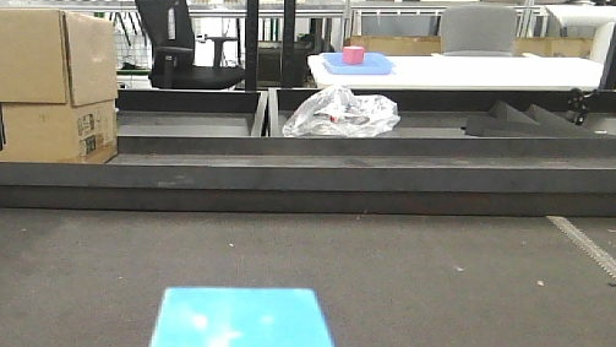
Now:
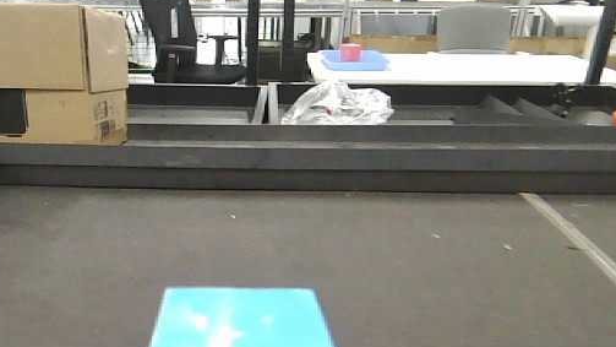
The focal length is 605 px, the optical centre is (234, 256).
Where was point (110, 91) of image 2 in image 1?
[97, 103]
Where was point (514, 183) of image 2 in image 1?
[541, 205]
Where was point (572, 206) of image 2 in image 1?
[607, 232]
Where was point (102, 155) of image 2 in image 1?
[87, 174]
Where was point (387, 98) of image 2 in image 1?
[394, 105]
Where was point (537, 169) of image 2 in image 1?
[564, 190]
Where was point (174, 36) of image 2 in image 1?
[171, 37]
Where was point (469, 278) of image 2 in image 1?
[499, 322]
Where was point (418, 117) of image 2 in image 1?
[426, 124]
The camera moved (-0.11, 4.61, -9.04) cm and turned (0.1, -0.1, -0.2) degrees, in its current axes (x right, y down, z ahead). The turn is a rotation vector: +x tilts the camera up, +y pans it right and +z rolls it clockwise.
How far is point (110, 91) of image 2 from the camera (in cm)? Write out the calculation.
In image 1: (97, 103)
Lens distortion: small
Without the rotation = (97, 103) rotated by (-0.1, 0.1, 0.2) degrees = (99, 104)
Parallax in y = 104 - 91 = 13 px
Pixels from centre = 104 - 256 = -152 px
Depth = (focal length * move down - pixels from centre * move ahead) / parallax = (605 * 4.61 - (-152) * (-9.04)) / 13 = (2789.05 - 1374.08) / 13 = 1414.97 / 13 = 108.8 cm
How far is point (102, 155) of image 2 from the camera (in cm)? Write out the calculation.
In image 1: (87, 174)
Lens distortion: small
Without the rotation = (87, 174) rotated by (-0.1, 0.1, 0.2) degrees = (88, 175)
Parallax in y = 175 - 155 = 20 px
Pixels from centre = 175 - 256 = -81 px
Depth = (focal length * move down - pixels from centre * move ahead) / parallax = (605 * 4.61 - (-81) * (-9.04)) / 20 = (2789.05 - 732.24) / 20 = 2056.81 / 20 = 102.8 cm
